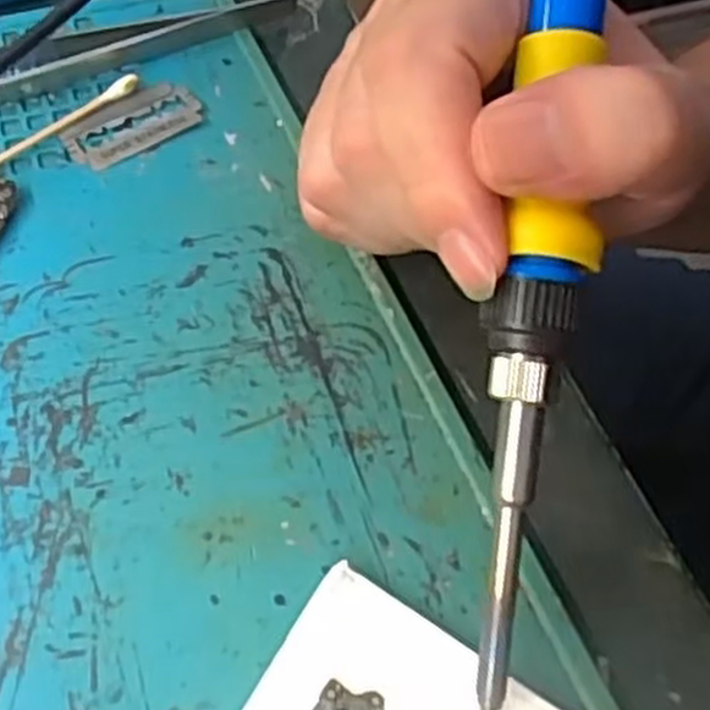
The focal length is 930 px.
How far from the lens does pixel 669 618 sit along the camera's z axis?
0.22 metres

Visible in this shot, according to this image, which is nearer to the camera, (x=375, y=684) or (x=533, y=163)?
(x=533, y=163)

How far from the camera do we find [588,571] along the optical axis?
8.68 inches

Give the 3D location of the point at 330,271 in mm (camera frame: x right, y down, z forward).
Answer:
(-7, -22, 246)

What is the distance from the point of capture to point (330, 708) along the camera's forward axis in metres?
0.19

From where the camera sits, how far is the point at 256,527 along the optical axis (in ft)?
0.69

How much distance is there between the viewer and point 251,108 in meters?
0.27

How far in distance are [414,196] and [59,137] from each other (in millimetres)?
127

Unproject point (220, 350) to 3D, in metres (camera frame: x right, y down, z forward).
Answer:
(-0.033, -0.001, 0.230)

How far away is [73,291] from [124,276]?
1.4 cm

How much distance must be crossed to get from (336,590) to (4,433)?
8.2 cm

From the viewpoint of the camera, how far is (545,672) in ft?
0.68

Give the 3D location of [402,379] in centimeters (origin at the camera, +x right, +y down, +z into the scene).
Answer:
(1.1, 0.5, 23.4)

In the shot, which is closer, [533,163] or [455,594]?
[533,163]

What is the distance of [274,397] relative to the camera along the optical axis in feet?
0.74

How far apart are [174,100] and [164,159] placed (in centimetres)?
2.2

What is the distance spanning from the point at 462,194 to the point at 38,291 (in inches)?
4.54

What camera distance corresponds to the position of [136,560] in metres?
0.20

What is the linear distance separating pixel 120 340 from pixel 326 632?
8.4 cm

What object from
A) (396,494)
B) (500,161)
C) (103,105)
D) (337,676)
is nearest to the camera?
(500,161)

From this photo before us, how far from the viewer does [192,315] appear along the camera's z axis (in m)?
0.23

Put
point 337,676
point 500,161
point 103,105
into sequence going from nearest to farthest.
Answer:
point 500,161 → point 337,676 → point 103,105

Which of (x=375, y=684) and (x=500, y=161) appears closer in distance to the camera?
(x=500, y=161)
